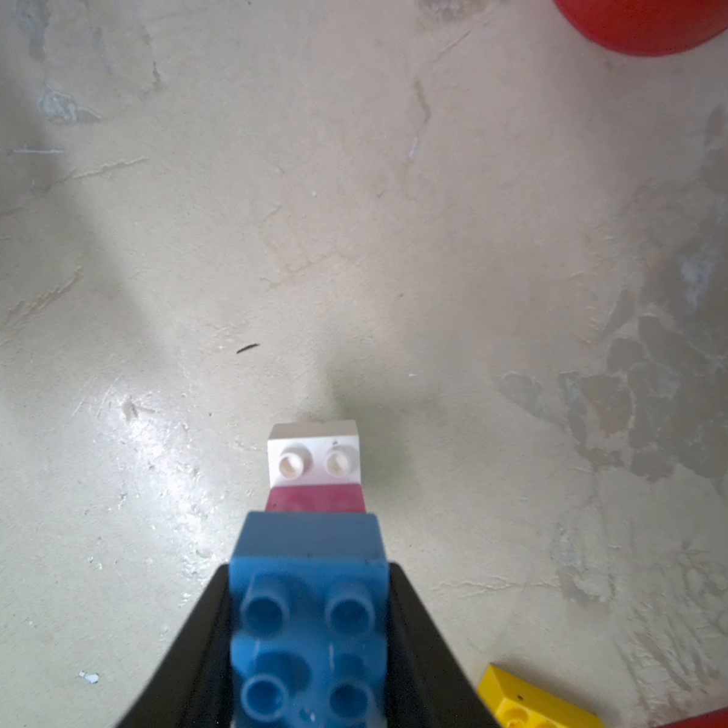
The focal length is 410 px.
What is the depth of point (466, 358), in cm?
19.6
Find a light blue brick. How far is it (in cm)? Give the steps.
Position in the image: (310, 567)
Opposite edges: (235, 620), (386, 620)
Apparent size = 386 − 235 = 151 px
True size ≈ 2.9 cm
Depth = focal length × true size ÷ apparent size = 410 × 2.9 ÷ 151 = 7.9 cm
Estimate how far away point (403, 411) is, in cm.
19.9
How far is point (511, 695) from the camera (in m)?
0.195
